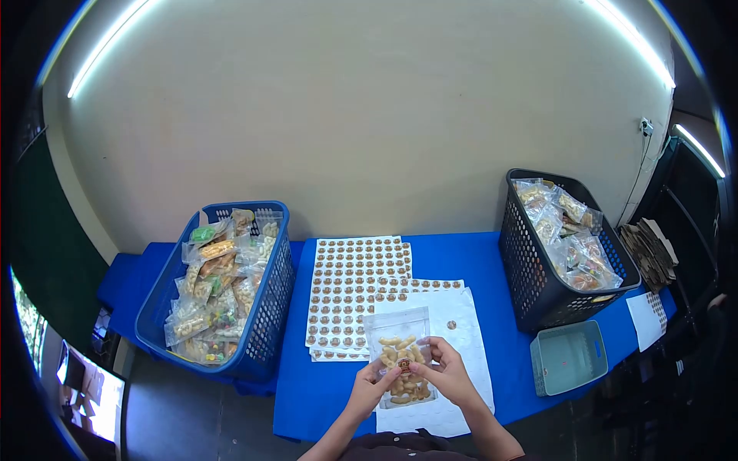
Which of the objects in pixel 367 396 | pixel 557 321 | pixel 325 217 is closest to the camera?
pixel 367 396

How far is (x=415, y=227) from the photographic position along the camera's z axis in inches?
38.20

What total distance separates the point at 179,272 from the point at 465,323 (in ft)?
3.309

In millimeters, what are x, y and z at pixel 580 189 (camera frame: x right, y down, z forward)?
(881, -190, 697)

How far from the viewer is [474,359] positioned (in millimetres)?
617

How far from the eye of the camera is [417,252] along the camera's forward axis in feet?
3.124

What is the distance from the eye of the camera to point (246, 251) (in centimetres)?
68.1

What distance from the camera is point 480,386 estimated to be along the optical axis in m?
0.535

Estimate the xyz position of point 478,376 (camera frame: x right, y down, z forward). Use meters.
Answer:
(0.319, 0.432, 0.567)

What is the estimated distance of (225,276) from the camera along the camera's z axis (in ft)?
2.064

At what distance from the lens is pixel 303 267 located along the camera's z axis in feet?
2.895

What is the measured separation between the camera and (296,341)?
0.666 m

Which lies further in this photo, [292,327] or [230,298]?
[292,327]

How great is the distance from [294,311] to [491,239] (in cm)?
87.1

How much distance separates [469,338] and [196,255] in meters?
0.964

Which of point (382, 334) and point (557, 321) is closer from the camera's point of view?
point (382, 334)

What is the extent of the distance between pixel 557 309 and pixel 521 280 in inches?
6.77

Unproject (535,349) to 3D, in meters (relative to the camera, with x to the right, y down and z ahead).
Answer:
(0.524, 0.371, 0.557)

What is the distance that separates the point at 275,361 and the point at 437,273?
0.649m

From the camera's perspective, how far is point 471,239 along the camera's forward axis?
992 millimetres

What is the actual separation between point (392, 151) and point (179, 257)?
0.853 meters

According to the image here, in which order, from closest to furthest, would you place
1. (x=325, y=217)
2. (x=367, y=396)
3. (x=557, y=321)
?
(x=367, y=396), (x=557, y=321), (x=325, y=217)
